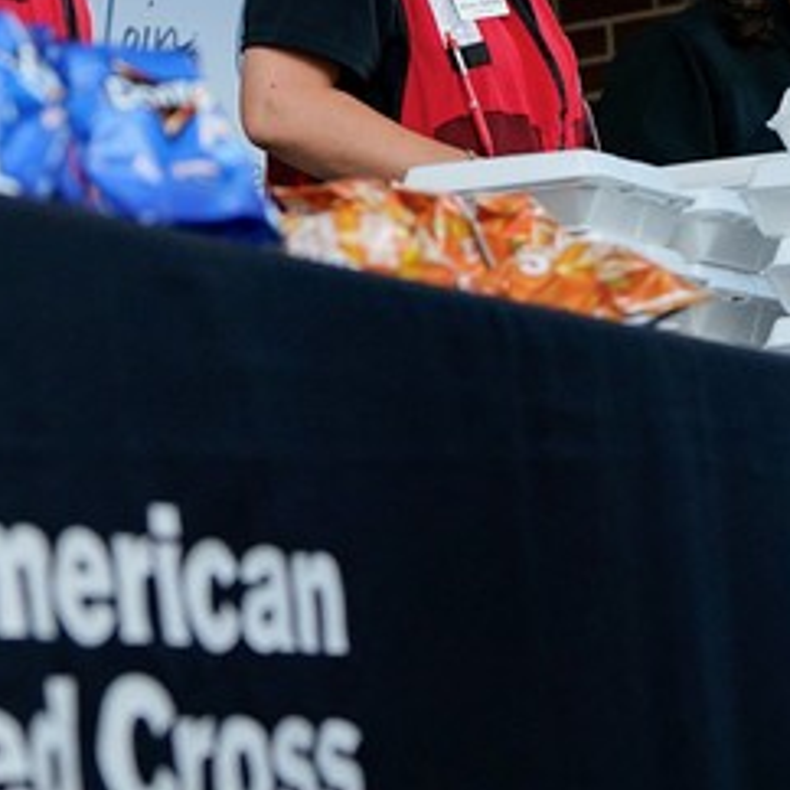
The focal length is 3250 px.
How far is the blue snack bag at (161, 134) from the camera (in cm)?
193.7
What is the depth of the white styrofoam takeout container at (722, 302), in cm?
295.3
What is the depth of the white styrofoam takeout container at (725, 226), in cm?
298.2
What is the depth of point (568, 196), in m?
2.795
